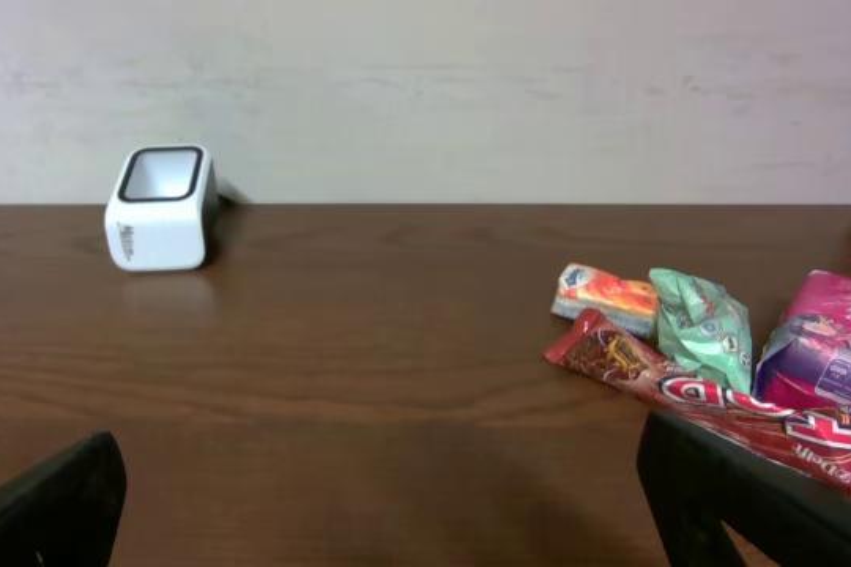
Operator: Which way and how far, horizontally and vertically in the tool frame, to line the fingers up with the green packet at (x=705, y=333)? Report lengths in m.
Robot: right by 0.221 / down by 0.099
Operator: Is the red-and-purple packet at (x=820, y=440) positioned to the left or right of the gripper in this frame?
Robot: right
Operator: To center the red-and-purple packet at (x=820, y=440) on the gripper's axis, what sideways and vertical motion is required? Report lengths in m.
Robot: right by 0.232 / down by 0.112
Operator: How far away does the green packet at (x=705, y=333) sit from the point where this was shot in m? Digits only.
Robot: 0.335
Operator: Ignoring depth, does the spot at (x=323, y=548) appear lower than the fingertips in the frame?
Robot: yes
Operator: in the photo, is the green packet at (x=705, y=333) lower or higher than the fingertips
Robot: higher
